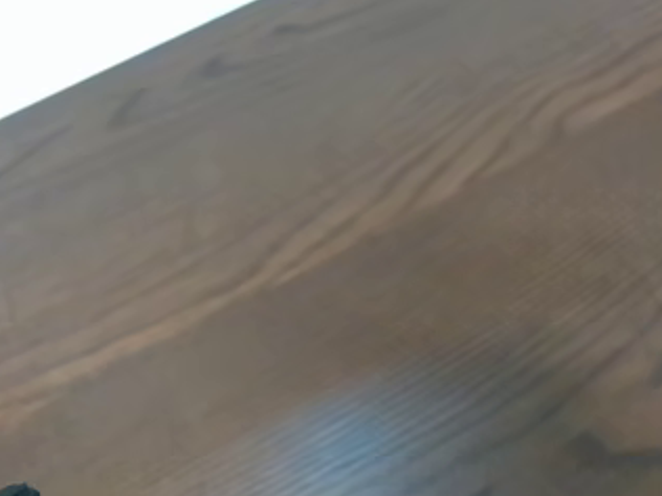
- Between the surface at x=109, y=314 and the surface at x=422, y=329, which is further from where the shot was taken?
= surface at x=109, y=314
- depth from camera for the surface at x=466, y=105
I need it in millimetres. Leave out the unit.
= 505
- Is the surface at x=583, y=101 further back in the scene than the surface at x=302, y=11?
= no
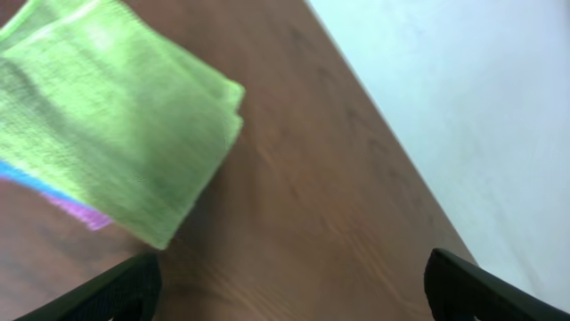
- Between the surface at x=471, y=173 and the surface at x=61, y=281, which is further from where the shot was taken?
= surface at x=471, y=173
- depth from camera for the surface at x=16, y=156
I need it in millimetres. Leave out the unit.
= 163
- Is the surface at x=411, y=57 further back in the scene than the surface at x=134, y=23?
= yes
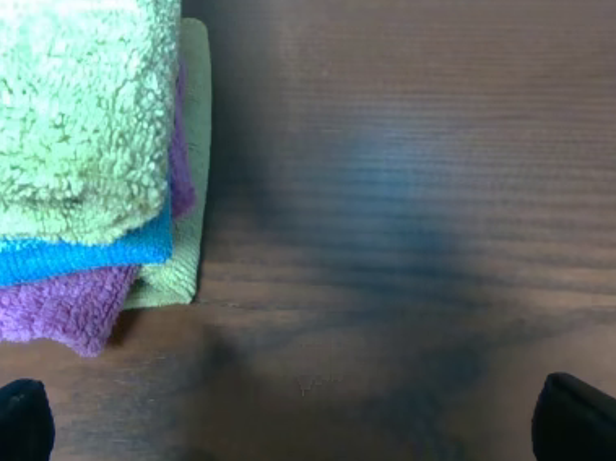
- Between the surface at x=103, y=228 and the surface at x=555, y=210, which is further from where the shot was taken?
= surface at x=555, y=210
- depth from camera for the surface at x=468, y=153
I need it in millimetres. Leave out the unit.
= 217
- Is the surface at x=451, y=125 further back in the scene than the surface at x=101, y=15?
= yes
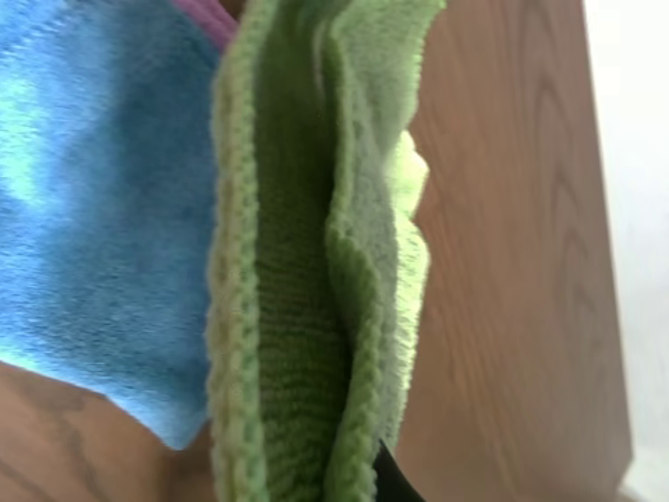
- Between the surface at x=431, y=168 and the surface at x=579, y=325, which is further from where the shot was taken?
= surface at x=579, y=325
- depth from camera for the surface at x=181, y=80
I need it in millimetres. Leave out the unit.
= 165
- Is the surface at x=428, y=340 further back in the scene than the surface at x=637, y=313?
= no
